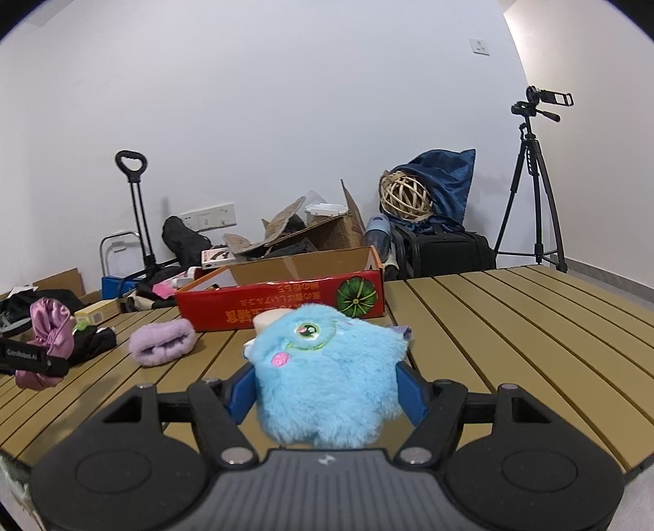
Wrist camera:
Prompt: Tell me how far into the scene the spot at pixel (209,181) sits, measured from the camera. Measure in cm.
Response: Roughly 114.1 centimetres.

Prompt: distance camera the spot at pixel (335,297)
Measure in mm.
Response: Roughly 429 millimetres.

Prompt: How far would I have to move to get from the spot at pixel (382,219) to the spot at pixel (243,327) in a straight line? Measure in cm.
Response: Roughly 52.4 centimetres.

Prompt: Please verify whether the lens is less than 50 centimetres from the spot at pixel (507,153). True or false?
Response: False.

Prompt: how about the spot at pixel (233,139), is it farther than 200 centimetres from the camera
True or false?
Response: False.

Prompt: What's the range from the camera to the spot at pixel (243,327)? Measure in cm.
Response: Roughly 45.8 centimetres.

